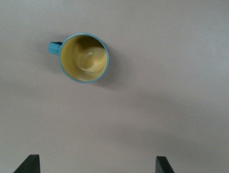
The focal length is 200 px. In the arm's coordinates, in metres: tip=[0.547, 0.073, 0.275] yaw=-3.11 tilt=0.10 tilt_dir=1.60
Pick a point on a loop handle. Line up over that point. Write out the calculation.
Loop handle: pixel (54, 47)
Spot straight below the gripper: (106, 88)
Offset right in the image ≈ -0.084 m
Offset up in the image ≈ 0.090 m
Image right, in the arm's axes = (cos(yaw), sin(yaw)) = (cos(-3.11), sin(-3.11)) = (-1.000, -0.032)
Image up, in the arm's axes = (-sin(yaw), cos(yaw)) = (0.032, -1.000)
Move = offset right · image right + offset up · image up = -0.084 · (-1.000, -0.032) + 0.090 · (0.032, -1.000) = (0.087, -0.087) m
Goal = tip + move = (0.547, 0.073) + (0.087, -0.087) = (0.634, -0.014) m
Length of the move = √(0.087² + (-0.087)²) = 0.123 m
Lined up already (within 0.02 m)? 0.123 ≥ 0.02, so no
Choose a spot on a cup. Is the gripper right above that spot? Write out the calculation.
Cup: pixel (84, 58)
Spot straight below the gripper: (106, 88)
Offset right in the image ≈ -0.046 m
Offset up in the image ≈ 0.065 m
Image right, in the arm's axes = (cos(yaw), sin(yaw)) = (cos(-3.11), sin(-3.11)) = (-1.000, -0.032)
Image up, in the arm's axes = (-sin(yaw), cos(yaw)) = (0.032, -1.000)
Move = offset right · image right + offset up · image up = -0.046 · (-1.000, -0.032) + 0.065 · (0.032, -1.000) = (0.048, -0.064) m
Goal = tip + move = (0.547, 0.073) + (0.048, -0.064) = (0.595, 0.009) m
Length of the move = √(0.048² + (-0.064)²) = 0.080 m
Lined up (within 0.02 m)? 0.080 ≥ 0.02, so no
